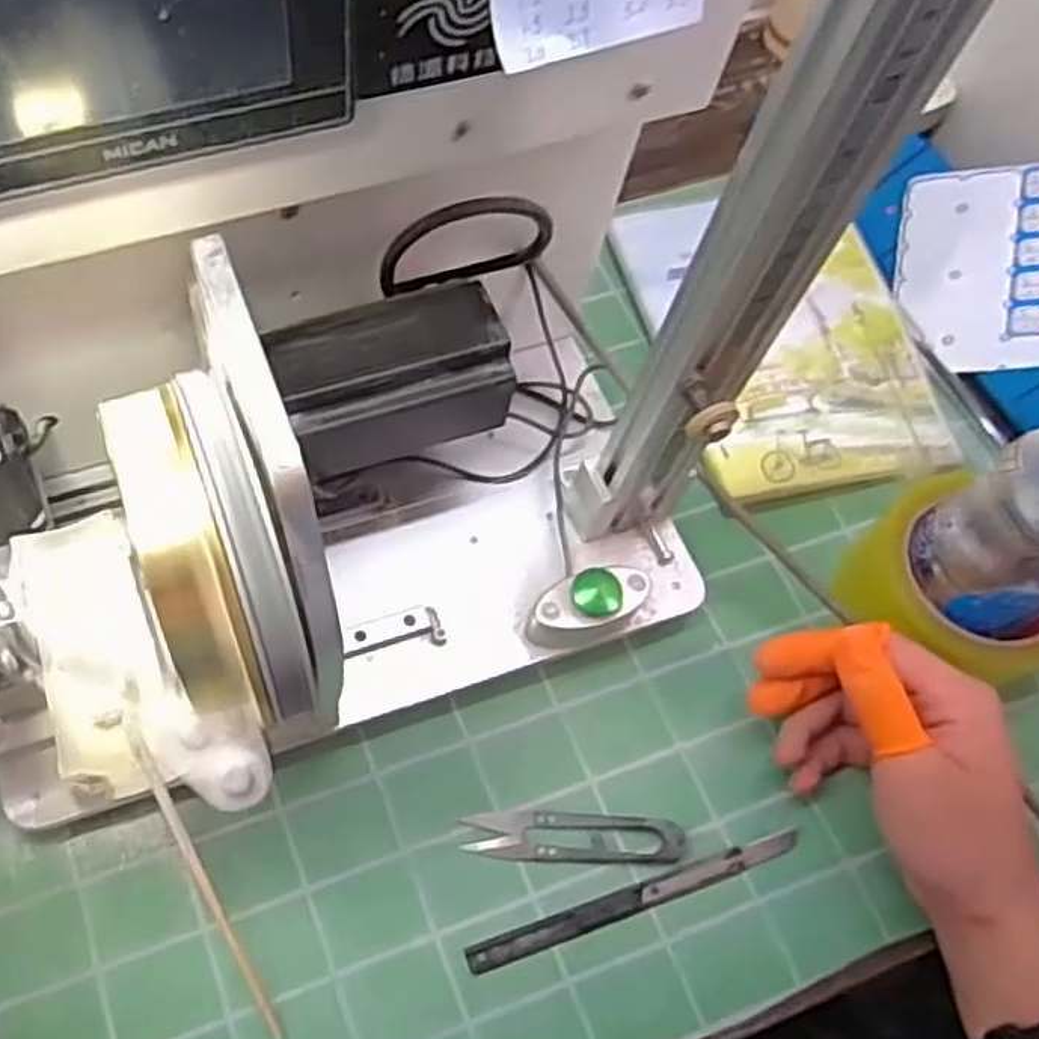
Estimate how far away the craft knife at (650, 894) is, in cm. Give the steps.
Edges: (468, 965), (797, 837)
True size parallel to the image plane ≈ 16.1 cm
Size in the image = √((797 - 468)² + (965 - 837)²) = 353 px
Focal length ≈ 910 px
Distance from the camera = focal length · true size / size in the image = 910 · 16.1 / 353 = 41.5 cm
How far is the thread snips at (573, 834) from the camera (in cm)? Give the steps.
Edges: (467, 833), (687, 843)
True size parallel to the image plane ≈ 10.2 cm
Size in the image = √((687 - 467)² + (843 - 833)²) = 220 px
Distance from the camera = focal length · true size / size in the image = 910 · 10.2 / 220 = 42.2 cm
